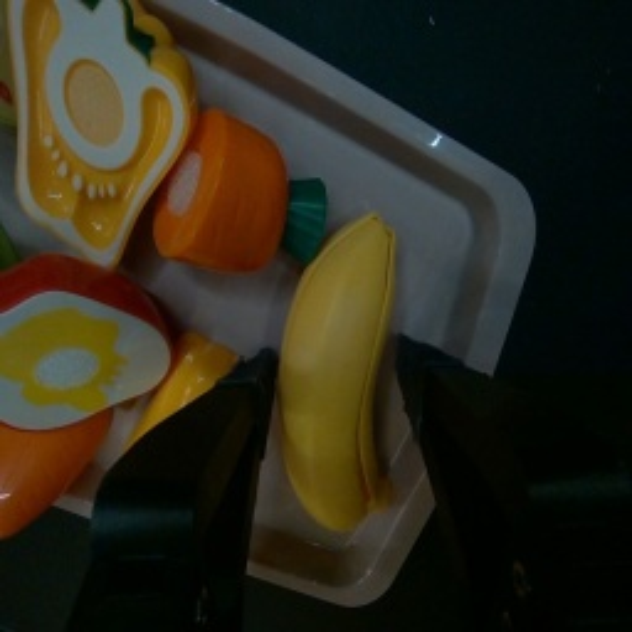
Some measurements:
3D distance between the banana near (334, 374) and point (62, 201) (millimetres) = 93
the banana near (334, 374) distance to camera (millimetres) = 131
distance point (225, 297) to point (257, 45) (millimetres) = 68
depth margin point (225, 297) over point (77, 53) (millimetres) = 48
